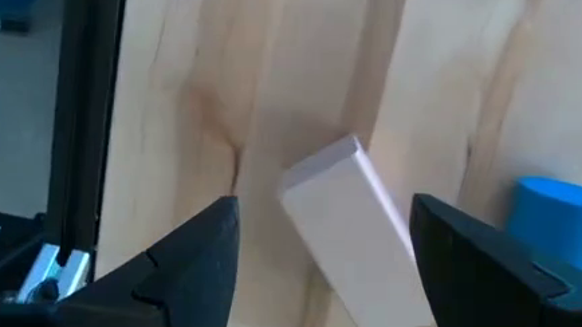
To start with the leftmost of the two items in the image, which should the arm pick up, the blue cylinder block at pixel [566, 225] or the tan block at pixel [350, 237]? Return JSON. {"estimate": "the tan block"}
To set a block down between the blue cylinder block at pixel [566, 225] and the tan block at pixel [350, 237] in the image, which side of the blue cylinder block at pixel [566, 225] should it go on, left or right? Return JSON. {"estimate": "left"}
